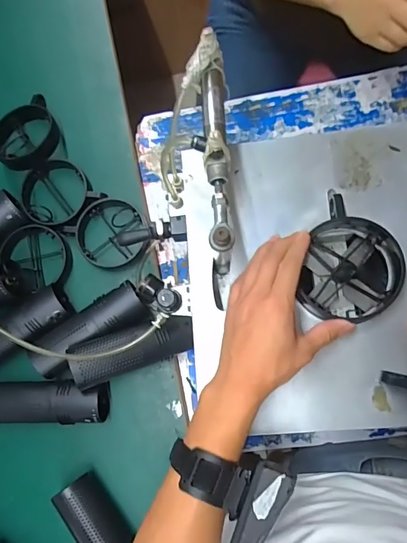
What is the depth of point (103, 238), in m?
0.564
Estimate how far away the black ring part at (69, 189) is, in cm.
58.7
